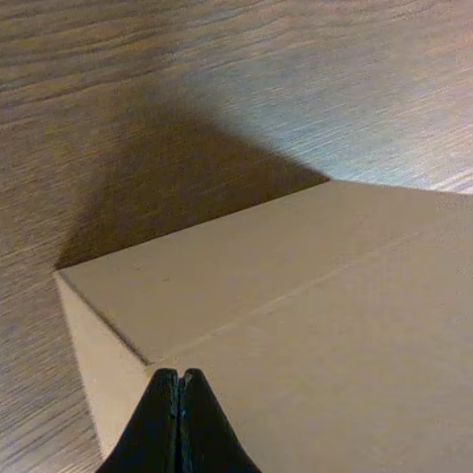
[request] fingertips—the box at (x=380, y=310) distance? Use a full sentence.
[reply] The Euclidean distance from the gripper fingertips to the box is 77 mm.
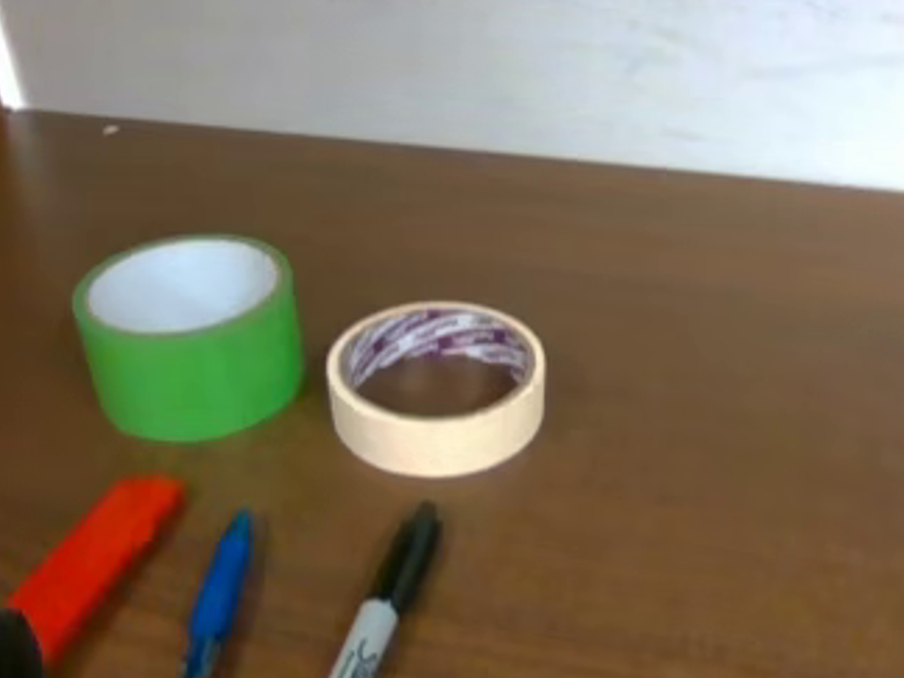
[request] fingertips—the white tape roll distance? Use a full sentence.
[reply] The Euclidean distance from the gripper fingertips to the white tape roll is 249 mm.
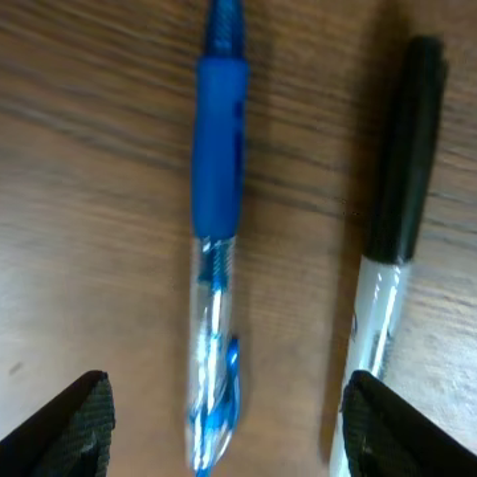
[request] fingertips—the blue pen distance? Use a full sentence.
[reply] The Euclidean distance from the gripper fingertips to the blue pen is 70 mm.
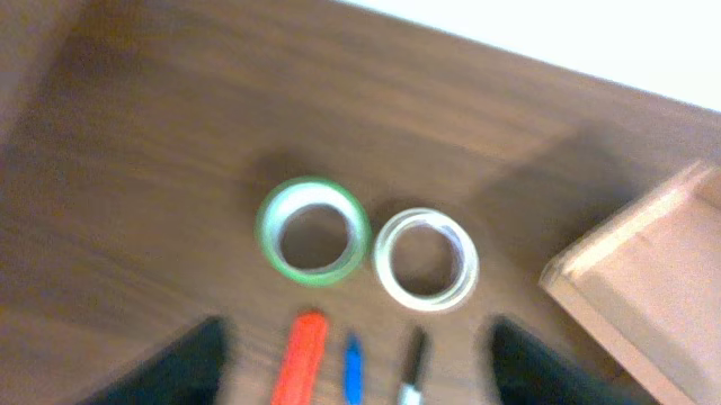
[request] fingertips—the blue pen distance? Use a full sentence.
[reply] The Euclidean distance from the gripper fingertips to the blue pen is 262 mm.
